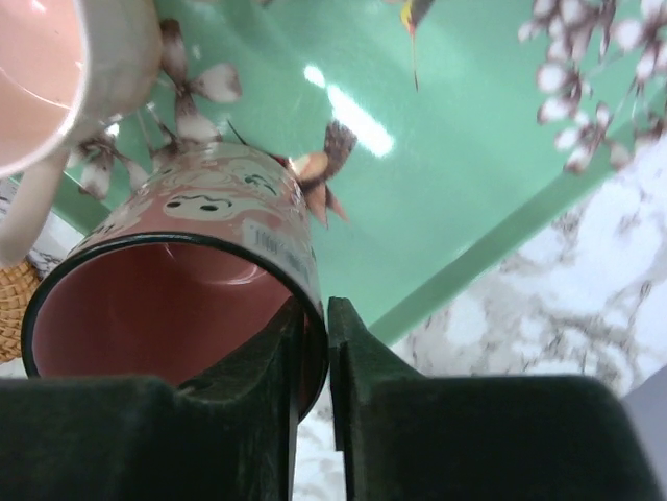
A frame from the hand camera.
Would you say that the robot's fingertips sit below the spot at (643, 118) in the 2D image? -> yes
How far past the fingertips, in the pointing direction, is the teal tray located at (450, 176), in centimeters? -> roughly 9.8 centimeters
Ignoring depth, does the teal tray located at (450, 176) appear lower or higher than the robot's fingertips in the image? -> higher
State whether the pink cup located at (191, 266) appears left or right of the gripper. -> left
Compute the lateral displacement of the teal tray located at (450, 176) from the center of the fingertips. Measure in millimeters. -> 73 millimeters to the right
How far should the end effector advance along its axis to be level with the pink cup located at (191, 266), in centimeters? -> roughly 4.0 centimeters
